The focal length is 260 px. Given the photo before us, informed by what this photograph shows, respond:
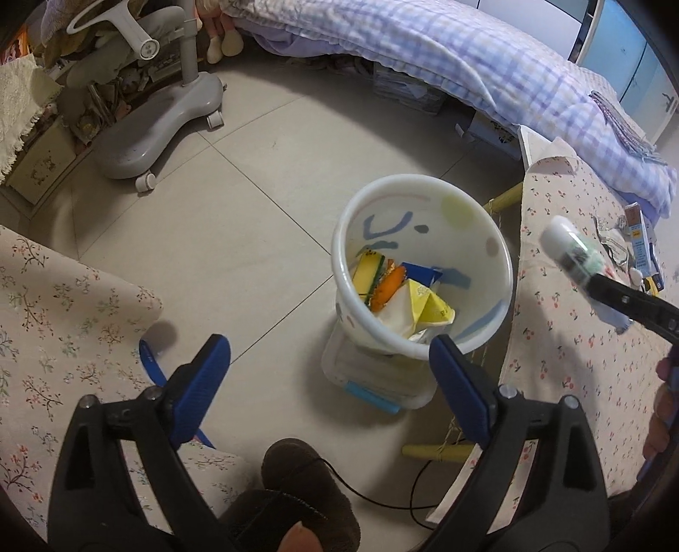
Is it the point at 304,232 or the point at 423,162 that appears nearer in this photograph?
the point at 304,232

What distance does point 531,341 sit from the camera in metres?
0.187

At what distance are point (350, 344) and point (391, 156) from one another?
1.844 ft

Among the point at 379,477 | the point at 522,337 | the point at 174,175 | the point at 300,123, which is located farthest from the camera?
the point at 300,123

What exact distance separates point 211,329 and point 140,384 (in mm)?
197

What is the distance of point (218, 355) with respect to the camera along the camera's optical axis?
0.094 m

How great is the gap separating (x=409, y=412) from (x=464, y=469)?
0.970 feet

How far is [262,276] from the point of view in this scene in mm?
542

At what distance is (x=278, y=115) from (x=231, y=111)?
201 millimetres

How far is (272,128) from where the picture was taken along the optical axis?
74.3 cm

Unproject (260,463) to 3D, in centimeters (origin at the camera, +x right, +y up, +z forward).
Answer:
(-13.1, -37.2, 38.5)

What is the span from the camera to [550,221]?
24.0cm

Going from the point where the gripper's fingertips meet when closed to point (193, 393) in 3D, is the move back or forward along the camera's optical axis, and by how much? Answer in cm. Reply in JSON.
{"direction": "back", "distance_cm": 6.0}

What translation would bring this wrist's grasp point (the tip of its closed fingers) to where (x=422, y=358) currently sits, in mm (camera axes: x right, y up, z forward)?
(74, -37, 61)

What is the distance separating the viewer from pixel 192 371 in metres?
0.078

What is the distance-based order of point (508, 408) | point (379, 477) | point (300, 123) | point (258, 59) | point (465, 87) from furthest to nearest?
point (258, 59) → point (300, 123) → point (465, 87) → point (379, 477) → point (508, 408)

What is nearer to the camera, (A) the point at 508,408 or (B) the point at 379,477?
(A) the point at 508,408

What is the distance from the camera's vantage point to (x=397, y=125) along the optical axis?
0.761 metres

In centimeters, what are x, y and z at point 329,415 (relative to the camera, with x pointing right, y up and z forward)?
(0.0, -27.3, 43.3)

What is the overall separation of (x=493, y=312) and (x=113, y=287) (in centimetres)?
47.6

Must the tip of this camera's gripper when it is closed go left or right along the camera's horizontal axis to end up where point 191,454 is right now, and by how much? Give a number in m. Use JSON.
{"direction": "left", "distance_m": 0.214}

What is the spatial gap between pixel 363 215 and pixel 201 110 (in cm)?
79.4

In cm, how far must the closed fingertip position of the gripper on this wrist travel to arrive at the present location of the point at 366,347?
23.8

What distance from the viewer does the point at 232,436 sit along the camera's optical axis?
40.6 centimetres

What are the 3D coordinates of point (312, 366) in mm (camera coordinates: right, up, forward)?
(-33, -184, 471)

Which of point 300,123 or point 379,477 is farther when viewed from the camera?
point 300,123

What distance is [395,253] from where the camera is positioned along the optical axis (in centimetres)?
38.2
